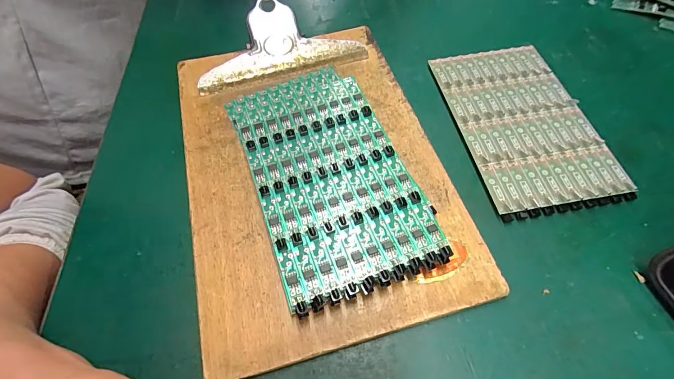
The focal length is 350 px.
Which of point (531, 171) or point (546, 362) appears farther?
point (531, 171)

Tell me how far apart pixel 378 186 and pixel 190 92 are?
148 millimetres

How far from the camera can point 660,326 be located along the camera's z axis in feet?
0.526

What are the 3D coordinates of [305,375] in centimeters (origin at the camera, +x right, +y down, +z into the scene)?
(-1.4, 8.3, 15.3)

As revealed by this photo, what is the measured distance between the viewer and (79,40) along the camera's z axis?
336 millimetres

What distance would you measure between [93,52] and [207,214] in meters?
0.285

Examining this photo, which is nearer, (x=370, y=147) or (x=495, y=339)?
(x=495, y=339)

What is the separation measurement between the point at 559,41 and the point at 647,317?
20.6cm

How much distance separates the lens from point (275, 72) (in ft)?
0.795

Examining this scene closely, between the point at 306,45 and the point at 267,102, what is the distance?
2.29 inches

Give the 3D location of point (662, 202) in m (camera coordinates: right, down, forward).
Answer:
(0.181, 0.007, 0.192)

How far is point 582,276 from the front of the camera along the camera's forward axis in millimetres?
173

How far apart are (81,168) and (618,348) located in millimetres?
533

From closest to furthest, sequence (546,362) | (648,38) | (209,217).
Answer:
(546,362) → (209,217) → (648,38)

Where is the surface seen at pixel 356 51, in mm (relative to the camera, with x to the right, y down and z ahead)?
(14, -100, 250)

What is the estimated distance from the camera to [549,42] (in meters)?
0.266

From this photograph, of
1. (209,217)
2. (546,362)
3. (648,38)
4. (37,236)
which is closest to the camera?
(546,362)

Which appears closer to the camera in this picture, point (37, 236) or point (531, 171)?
point (531, 171)

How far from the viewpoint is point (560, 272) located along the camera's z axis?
174mm

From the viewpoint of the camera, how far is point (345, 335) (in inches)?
6.17

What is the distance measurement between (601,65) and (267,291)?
28.0 cm

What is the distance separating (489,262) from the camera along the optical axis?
17.3cm

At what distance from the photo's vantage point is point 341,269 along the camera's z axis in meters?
0.161
